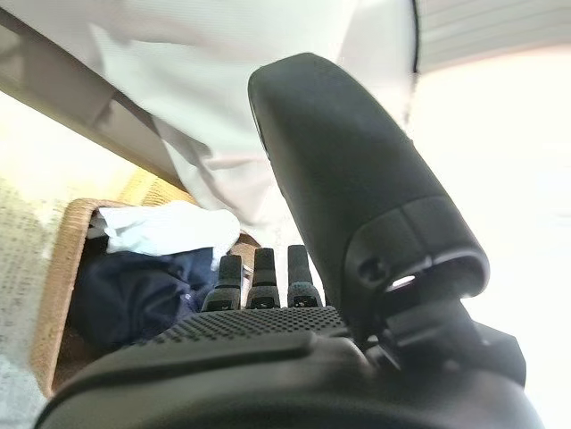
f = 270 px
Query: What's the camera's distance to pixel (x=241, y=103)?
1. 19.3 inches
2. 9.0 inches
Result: 1. 19.3 inches
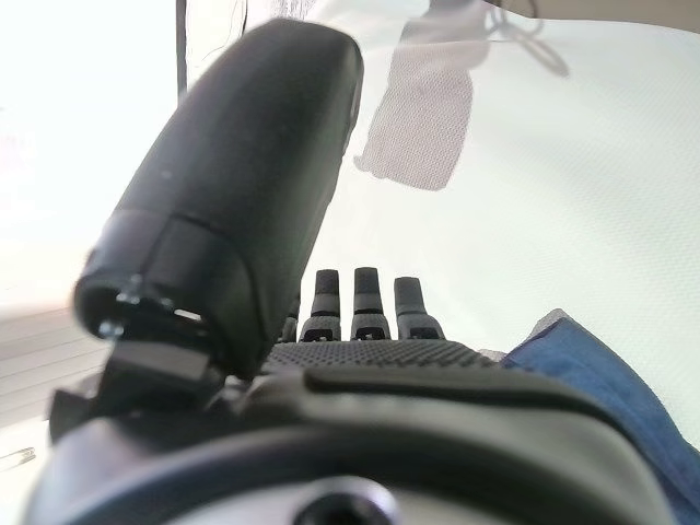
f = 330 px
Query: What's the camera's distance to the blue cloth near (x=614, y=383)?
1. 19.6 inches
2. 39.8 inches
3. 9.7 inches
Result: 3. 9.7 inches
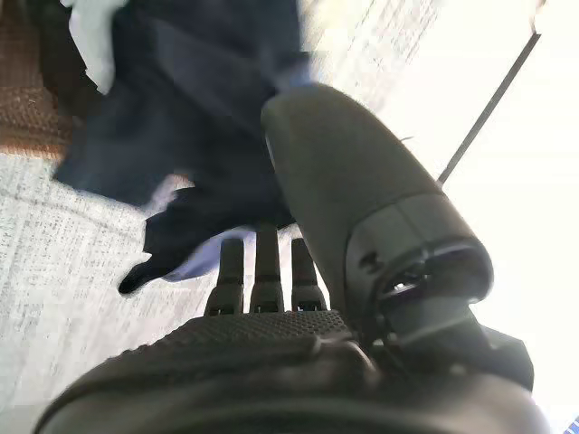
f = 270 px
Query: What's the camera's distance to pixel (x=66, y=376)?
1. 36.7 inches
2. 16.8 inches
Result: 1. 36.7 inches
